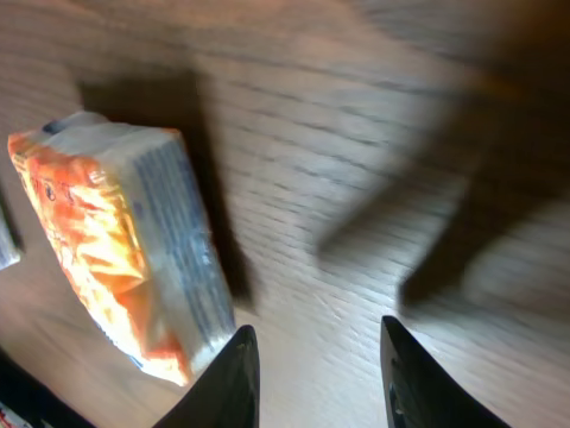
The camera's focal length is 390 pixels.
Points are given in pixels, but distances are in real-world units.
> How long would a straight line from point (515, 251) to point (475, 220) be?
10 mm
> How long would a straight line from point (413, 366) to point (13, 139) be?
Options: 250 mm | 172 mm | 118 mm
118 mm
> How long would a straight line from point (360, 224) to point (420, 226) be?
14 mm
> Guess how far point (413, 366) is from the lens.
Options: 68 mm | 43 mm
68 mm
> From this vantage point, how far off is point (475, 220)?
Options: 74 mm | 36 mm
74 mm
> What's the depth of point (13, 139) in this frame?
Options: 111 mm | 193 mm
111 mm
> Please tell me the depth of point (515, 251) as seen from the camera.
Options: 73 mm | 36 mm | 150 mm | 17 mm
73 mm
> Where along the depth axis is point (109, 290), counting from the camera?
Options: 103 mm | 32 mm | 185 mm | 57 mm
103 mm
